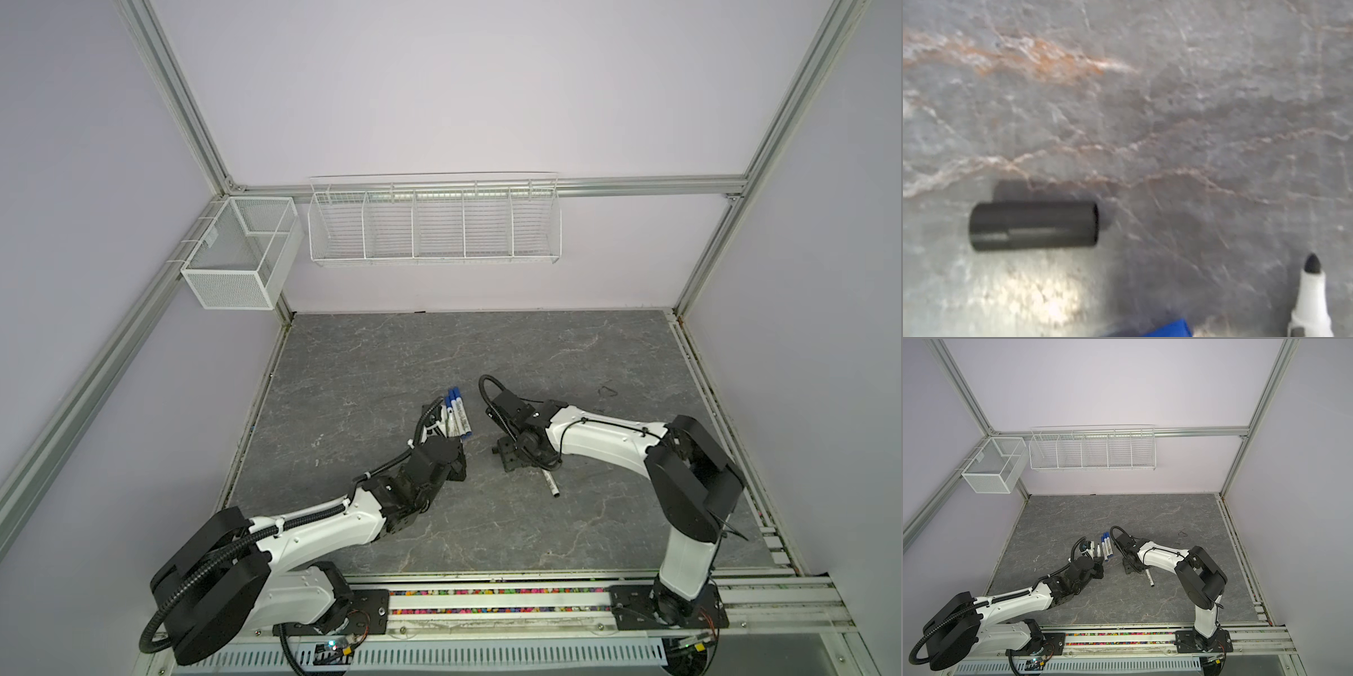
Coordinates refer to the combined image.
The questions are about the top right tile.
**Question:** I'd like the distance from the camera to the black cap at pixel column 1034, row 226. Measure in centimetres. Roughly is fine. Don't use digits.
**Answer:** Ten centimetres

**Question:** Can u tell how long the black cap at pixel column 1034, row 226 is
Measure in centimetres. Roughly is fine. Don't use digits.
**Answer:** Four centimetres

